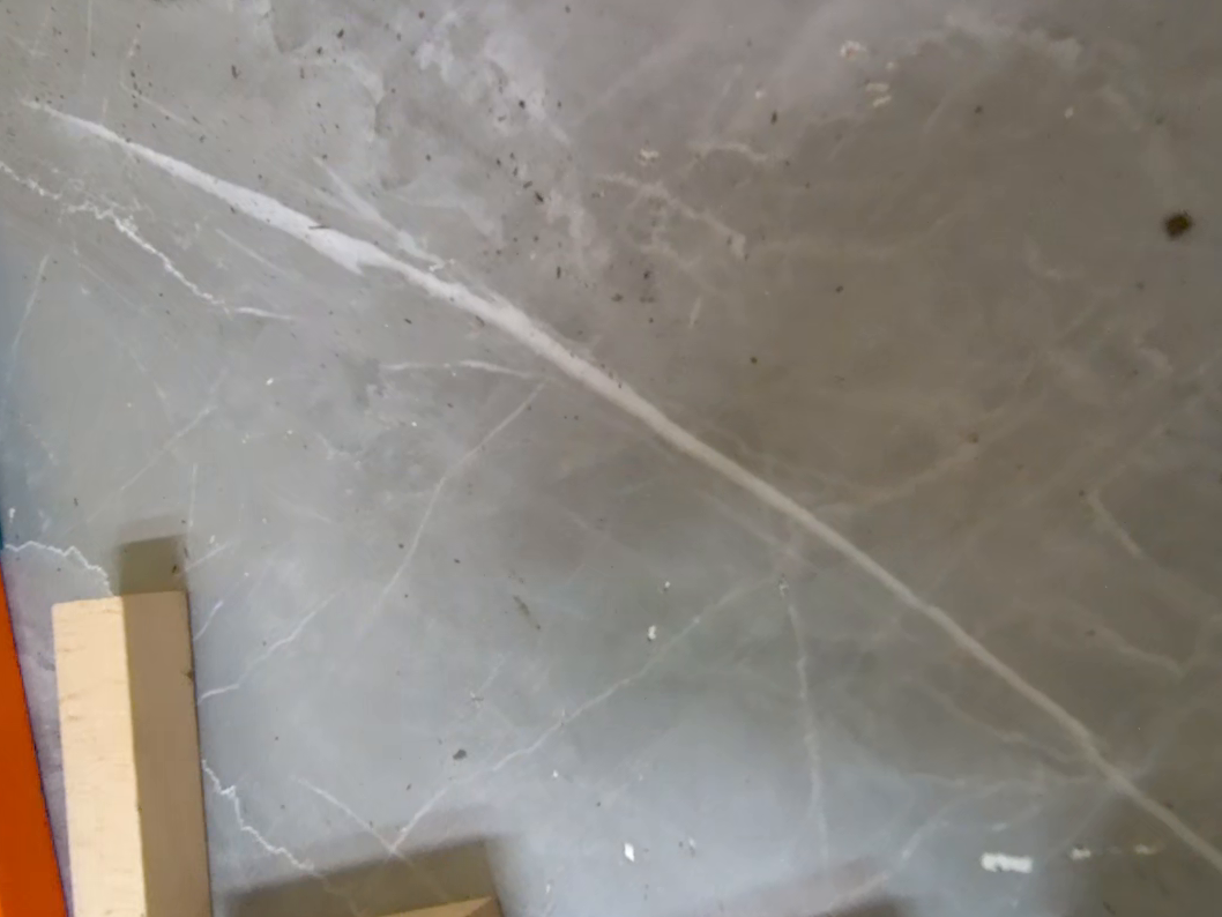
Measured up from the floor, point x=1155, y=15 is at 0.0 centimeters.
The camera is 12.1 centimeters above the floor.
